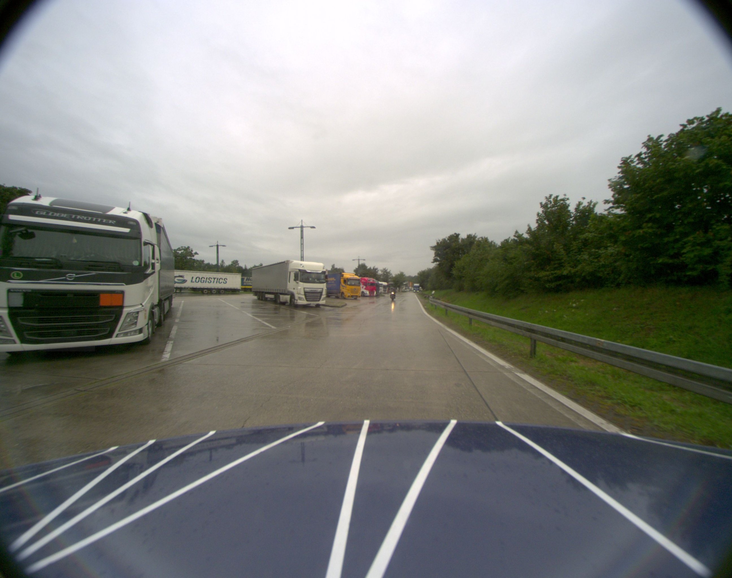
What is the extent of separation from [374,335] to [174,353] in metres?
5.76

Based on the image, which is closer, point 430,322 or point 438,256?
point 430,322

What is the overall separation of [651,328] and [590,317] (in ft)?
6.07

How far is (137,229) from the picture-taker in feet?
21.7

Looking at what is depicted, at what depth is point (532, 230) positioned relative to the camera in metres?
11.6

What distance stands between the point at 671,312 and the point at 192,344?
12.9m

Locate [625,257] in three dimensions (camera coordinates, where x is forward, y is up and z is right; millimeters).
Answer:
(9142, 1222, 9193)

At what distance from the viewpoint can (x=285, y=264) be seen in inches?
906

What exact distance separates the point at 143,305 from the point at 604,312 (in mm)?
13086

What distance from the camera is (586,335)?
7314mm

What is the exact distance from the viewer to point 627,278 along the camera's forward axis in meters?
8.16

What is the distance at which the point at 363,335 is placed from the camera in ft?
29.1

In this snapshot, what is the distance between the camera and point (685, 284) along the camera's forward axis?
683cm

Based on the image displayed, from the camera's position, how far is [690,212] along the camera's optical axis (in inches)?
236

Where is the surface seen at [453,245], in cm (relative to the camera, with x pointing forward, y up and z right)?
(3590, 654, 1202)

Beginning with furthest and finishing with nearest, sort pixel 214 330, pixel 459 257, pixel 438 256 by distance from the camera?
pixel 438 256
pixel 459 257
pixel 214 330

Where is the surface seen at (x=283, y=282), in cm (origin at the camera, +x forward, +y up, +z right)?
(2346, 82, -769)

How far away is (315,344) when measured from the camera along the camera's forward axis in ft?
25.9

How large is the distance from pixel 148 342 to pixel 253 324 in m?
4.94

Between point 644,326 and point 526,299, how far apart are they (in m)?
6.94

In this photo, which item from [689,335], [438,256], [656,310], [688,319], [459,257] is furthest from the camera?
[438,256]

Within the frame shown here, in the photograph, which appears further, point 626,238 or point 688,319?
point 626,238

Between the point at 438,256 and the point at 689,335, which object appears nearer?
the point at 689,335
